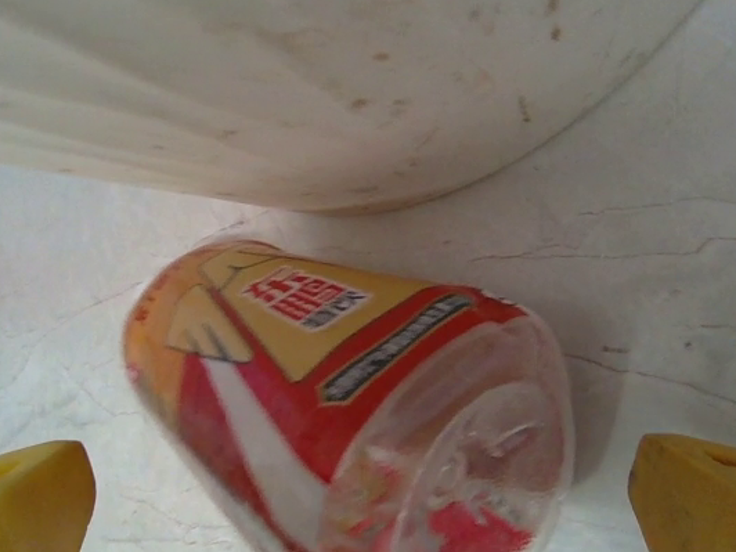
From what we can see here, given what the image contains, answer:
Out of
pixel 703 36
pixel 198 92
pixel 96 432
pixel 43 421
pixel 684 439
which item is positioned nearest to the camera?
pixel 198 92

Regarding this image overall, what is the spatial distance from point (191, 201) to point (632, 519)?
17.2 centimetres

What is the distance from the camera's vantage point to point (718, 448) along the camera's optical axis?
85 millimetres

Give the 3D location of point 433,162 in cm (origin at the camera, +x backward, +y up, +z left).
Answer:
(-11.5, 2.4, -1.4)

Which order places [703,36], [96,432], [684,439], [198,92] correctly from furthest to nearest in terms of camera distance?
[96,432] → [703,36] → [684,439] → [198,92]

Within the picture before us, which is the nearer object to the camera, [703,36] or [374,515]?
[374,515]

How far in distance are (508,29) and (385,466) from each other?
2.58 inches

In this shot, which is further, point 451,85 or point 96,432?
point 96,432

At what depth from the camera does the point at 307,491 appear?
0.070m

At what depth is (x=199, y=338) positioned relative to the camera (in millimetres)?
106

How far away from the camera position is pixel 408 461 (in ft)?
0.255

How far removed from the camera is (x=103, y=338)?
0.234 metres

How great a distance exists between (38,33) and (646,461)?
10.3cm

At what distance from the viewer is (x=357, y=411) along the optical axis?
7.5 cm

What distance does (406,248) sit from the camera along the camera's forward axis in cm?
15.0

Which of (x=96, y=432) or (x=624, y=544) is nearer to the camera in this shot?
(x=624, y=544)

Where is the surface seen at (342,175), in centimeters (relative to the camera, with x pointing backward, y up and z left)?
(-11.0, 2.1, 0.5)

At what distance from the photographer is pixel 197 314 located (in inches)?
4.41

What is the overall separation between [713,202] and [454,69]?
6.3 cm

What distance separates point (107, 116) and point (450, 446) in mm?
67

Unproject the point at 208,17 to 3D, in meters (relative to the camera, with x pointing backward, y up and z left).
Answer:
(-0.055, 0.027, 0.017)

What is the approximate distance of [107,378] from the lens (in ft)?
0.750

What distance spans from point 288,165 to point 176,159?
0.067 ft
